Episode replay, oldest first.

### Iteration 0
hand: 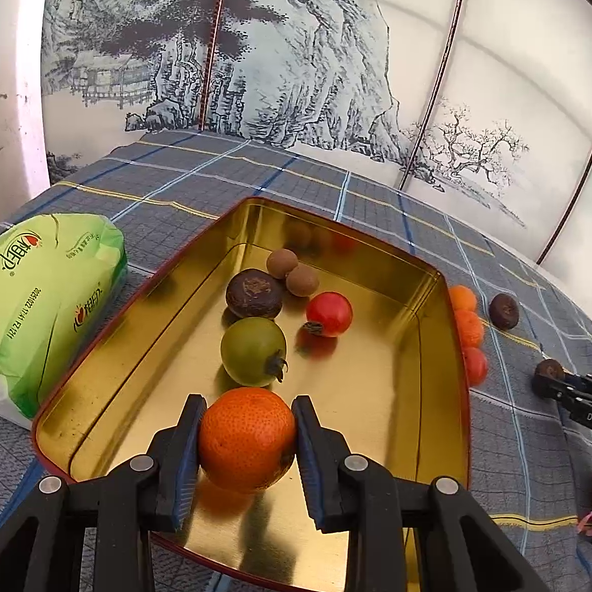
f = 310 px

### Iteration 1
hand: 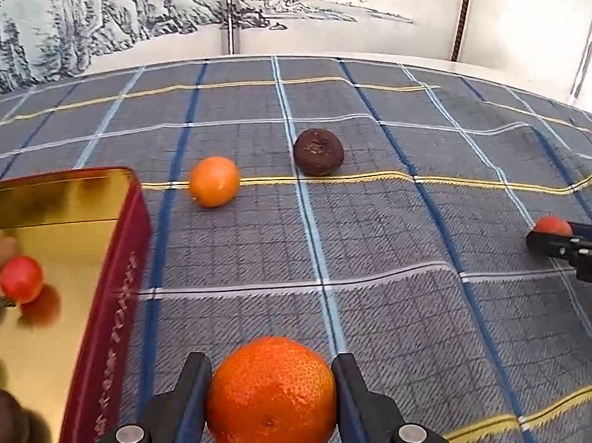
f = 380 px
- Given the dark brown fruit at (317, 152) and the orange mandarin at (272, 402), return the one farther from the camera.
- That's the dark brown fruit.
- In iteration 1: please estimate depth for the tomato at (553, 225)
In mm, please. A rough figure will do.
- I'd estimate 233mm.
